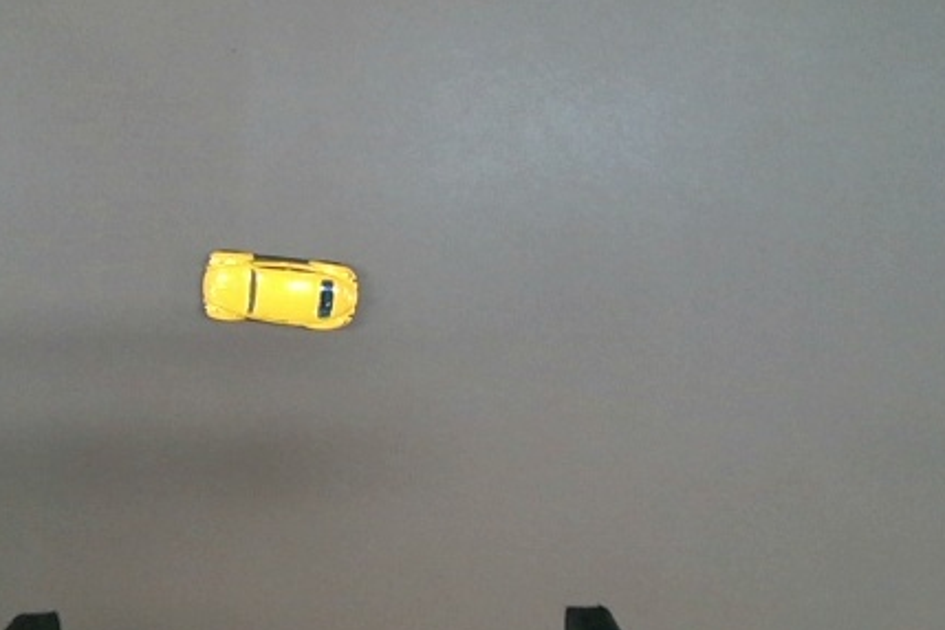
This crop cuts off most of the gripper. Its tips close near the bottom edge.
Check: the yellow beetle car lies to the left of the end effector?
yes
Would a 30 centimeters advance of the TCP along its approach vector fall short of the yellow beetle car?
yes
